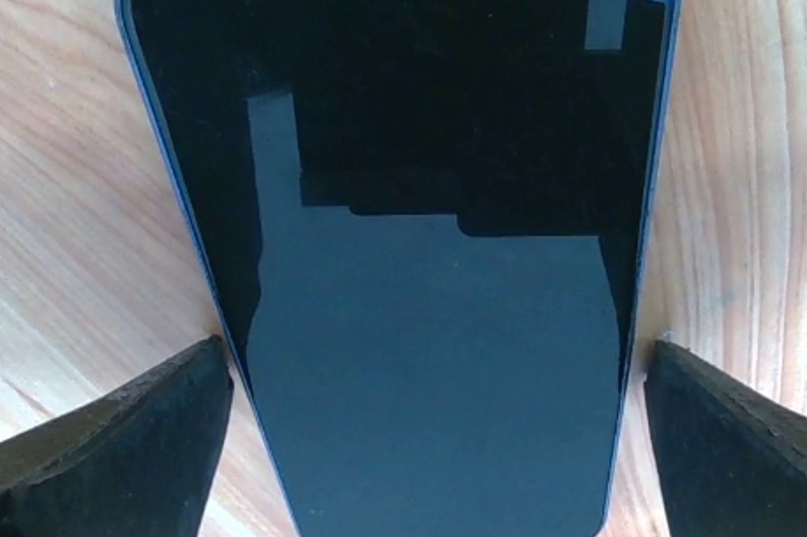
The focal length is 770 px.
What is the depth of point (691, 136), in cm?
11.6
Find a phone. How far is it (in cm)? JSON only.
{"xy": [397, 46], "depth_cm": 9.9}
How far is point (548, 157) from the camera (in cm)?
11.1
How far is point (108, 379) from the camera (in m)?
0.157
